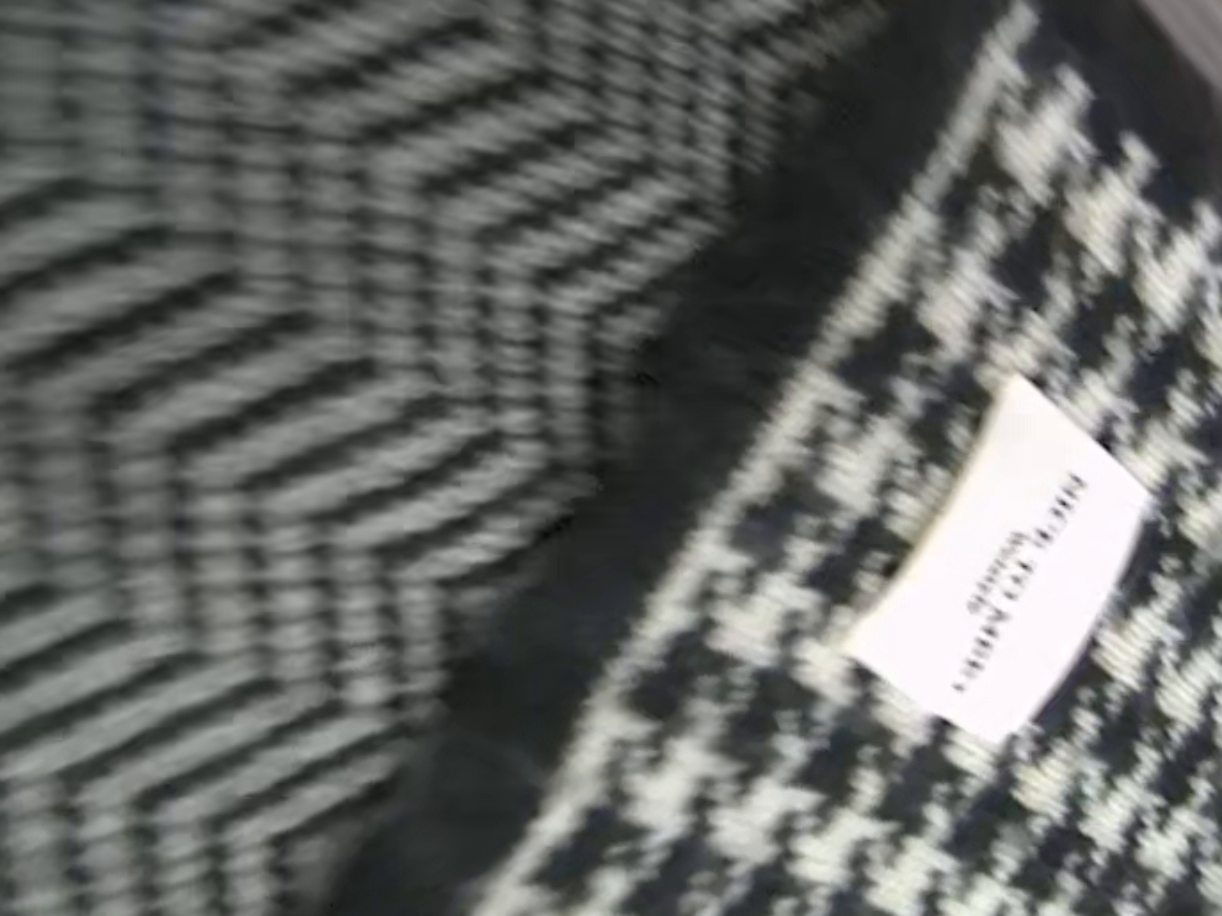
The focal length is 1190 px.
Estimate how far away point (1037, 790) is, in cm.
20.6
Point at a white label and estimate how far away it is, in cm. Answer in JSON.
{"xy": [1004, 577], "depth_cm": 19.2}
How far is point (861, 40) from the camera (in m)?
0.169
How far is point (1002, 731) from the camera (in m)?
0.199
